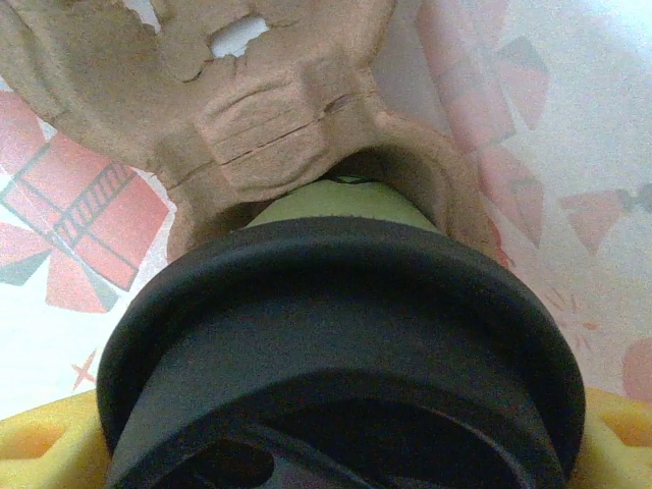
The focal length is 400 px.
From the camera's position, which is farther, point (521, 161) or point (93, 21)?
point (521, 161)

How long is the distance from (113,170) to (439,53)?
0.135 m

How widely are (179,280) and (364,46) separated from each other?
0.095 m

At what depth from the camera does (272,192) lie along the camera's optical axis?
0.402 ft

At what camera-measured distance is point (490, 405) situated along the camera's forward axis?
2.02 inches

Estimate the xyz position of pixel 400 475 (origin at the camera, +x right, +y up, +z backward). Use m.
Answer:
(0.012, -0.040, -0.069)

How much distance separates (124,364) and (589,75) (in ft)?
0.569

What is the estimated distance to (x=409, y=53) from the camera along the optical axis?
0.471ft

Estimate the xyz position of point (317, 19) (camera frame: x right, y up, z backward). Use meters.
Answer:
(-0.004, 0.073, -0.128)

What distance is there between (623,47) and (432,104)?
2.67 inches

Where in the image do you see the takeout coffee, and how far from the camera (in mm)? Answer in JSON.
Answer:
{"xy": [336, 337], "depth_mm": 52}

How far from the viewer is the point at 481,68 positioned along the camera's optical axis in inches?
5.73

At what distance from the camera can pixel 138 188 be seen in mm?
165

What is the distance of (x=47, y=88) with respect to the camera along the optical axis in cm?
11.0

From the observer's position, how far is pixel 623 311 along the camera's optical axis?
0.615ft

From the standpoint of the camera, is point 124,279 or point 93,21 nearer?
point 93,21

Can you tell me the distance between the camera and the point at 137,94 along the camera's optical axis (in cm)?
12.4

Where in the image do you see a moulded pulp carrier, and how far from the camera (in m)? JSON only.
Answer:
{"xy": [276, 133], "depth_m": 0.118}
